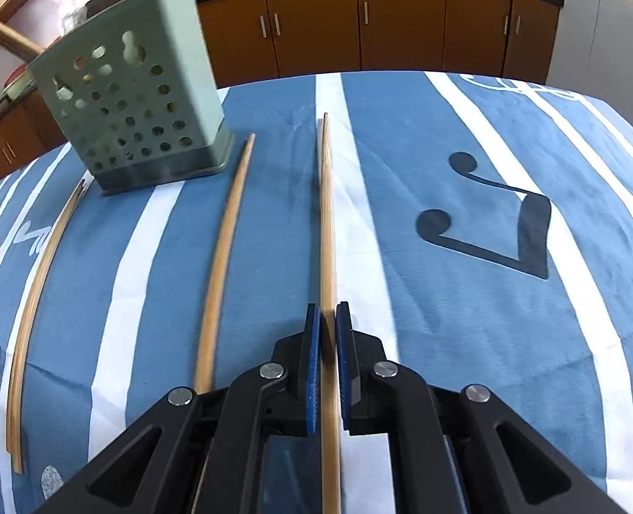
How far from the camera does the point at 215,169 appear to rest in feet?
0.67

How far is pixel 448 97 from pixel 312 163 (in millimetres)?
175

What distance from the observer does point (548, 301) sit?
12.0cm

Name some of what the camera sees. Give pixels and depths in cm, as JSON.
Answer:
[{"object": "single chopstick", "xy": [327, 213], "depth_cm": 16.6}, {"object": "green perforated utensil holder", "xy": [136, 108], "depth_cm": 15.5}]

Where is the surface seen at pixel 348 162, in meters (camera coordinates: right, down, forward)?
(0.022, -0.064, 0.196)

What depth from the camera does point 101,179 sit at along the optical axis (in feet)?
0.66

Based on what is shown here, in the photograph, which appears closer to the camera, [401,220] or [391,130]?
[401,220]

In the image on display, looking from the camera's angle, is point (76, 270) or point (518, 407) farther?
point (76, 270)

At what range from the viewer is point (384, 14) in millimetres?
935

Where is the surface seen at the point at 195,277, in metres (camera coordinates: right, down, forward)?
(-0.067, 0.012, 0.154)

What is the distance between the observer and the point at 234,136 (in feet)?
0.76

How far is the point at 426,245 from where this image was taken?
5.90 inches

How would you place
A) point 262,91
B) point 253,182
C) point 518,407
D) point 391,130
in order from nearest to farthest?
1. point 518,407
2. point 253,182
3. point 391,130
4. point 262,91

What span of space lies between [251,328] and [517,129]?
276mm

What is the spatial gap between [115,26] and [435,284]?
0.23m

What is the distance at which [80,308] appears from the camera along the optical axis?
14.9 cm

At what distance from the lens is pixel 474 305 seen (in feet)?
0.42
